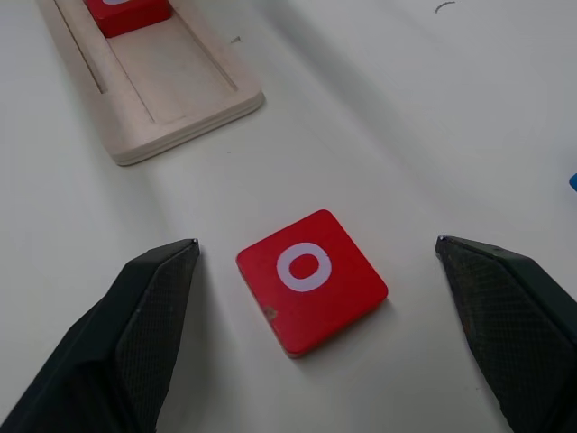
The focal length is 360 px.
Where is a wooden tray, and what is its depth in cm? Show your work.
Pixel: (160, 83)
Edges: (80, 86), (207, 27)
Size in the image = √((207 − 80)² + (86 − 27)²) = 140 px
Physical size ≈ 5.9 cm
Depth = focal length × physical size / size in the image = 360 × 5.9 / 140 = 15.2 cm
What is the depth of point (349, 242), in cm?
9.7
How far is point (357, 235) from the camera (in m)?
0.109
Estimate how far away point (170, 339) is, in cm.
7.7
